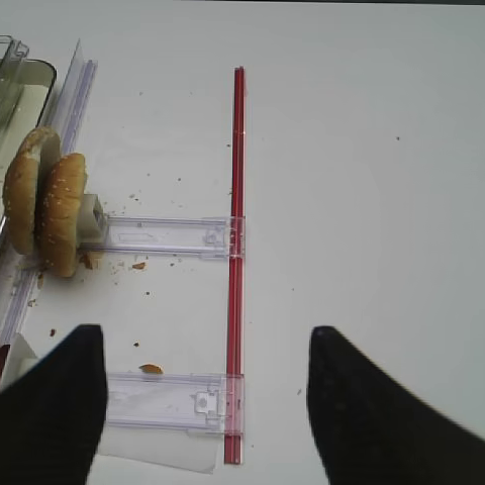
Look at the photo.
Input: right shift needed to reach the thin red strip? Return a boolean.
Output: True
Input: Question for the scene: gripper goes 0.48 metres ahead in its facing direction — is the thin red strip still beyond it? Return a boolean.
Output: False
